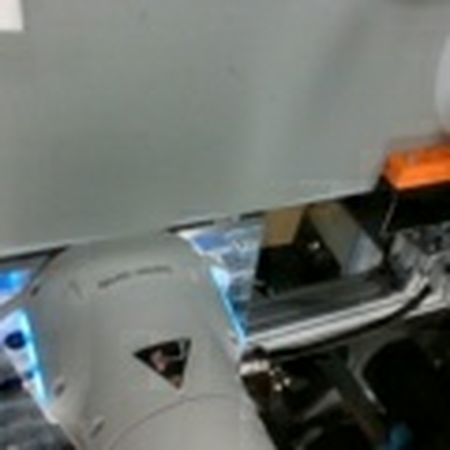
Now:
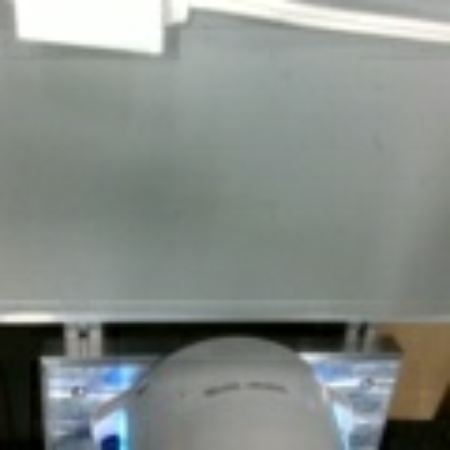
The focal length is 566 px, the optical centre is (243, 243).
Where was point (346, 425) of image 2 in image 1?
[224, 282]
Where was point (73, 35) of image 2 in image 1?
out of view
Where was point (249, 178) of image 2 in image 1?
[115, 115]
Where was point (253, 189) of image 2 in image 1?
[120, 124]
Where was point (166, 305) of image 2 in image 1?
[55, 235]
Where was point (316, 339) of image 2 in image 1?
hidden
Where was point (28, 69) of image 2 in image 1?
out of view
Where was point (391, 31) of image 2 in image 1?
out of view
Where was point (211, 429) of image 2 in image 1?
[111, 316]
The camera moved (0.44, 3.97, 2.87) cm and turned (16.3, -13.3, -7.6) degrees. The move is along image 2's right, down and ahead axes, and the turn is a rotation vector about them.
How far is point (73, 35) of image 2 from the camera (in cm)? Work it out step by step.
In image 1: out of view, so can't triangulate
Depth ≈ 17.1 cm
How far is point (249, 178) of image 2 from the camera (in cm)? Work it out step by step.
In image 1: (115, 115)
Lens distortion: small
Without the rotation = (115, 115) rotated by (-16.3, 13.3, 7.6) degrees = (257, 273)
Parallax in y = 273 − 178 = 95 px
Pixels from centre = 273 − 243 = 30 px
Depth = (focal length × move down − pixels from centre × move ahead) / parallax = (566 × 3.97 − 30 × 2.87) / 95 = (2247.02 − 86.1) / 95 = 2160.92 / 95 = 22.7 cm
